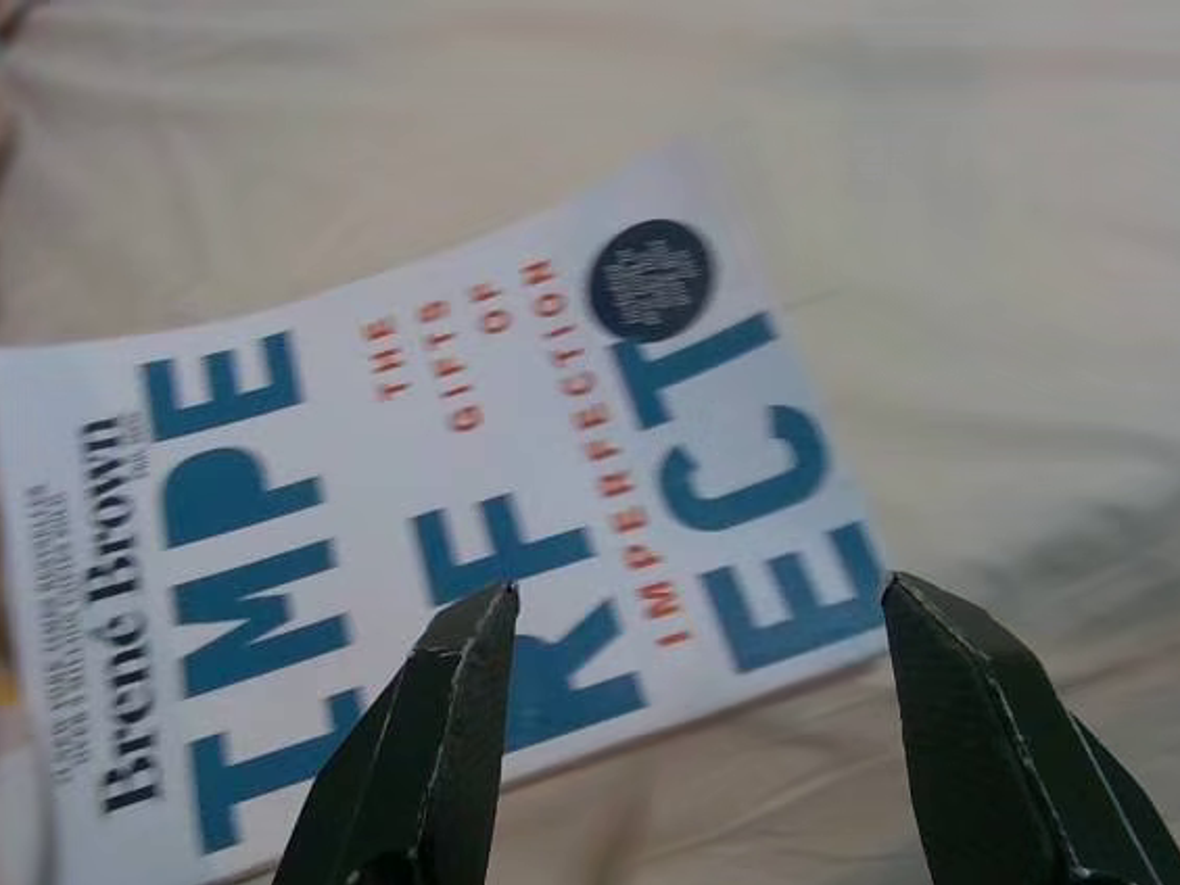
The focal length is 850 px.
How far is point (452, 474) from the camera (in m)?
0.211
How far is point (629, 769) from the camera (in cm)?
19.4
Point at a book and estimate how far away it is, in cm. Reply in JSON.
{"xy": [564, 405], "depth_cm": 21.4}
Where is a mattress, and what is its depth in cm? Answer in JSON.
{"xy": [995, 193], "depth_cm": 26.7}
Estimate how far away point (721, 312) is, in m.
0.212
